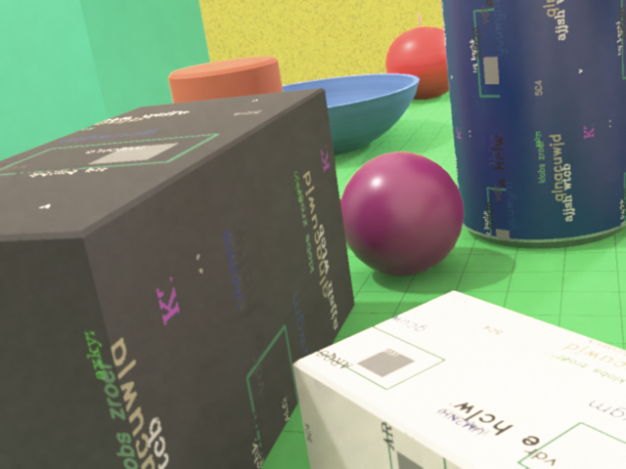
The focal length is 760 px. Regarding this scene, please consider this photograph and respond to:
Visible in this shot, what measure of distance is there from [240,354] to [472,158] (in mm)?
143

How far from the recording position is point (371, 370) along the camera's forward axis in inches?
5.11

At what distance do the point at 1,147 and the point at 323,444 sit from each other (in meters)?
1.537

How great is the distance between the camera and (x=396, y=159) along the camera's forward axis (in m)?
0.250

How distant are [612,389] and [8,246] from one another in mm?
94

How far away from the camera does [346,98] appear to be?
0.532 meters

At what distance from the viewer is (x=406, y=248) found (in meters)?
0.244

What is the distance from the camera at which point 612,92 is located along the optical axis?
0.823 feet

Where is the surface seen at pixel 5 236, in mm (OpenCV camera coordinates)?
(-47, 0, 116)

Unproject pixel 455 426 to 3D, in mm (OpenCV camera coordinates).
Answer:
(21, 28, 111)

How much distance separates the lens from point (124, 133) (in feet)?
0.640

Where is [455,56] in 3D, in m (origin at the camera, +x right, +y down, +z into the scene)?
(0.050, -0.063, 0.267)

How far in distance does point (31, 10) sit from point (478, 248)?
132.0 cm

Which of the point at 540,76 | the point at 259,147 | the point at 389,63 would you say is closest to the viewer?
the point at 259,147

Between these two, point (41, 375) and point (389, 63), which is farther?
point (389, 63)

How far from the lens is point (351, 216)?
0.250m

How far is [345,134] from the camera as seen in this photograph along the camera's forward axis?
434mm

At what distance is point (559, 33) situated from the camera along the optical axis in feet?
0.791

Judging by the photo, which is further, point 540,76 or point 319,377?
point 540,76

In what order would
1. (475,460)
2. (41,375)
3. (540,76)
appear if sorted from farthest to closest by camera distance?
1. (540,76)
2. (41,375)
3. (475,460)

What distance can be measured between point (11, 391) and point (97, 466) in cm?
1.9

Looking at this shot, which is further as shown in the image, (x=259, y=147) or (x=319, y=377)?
(x=259, y=147)

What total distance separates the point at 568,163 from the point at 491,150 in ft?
0.086
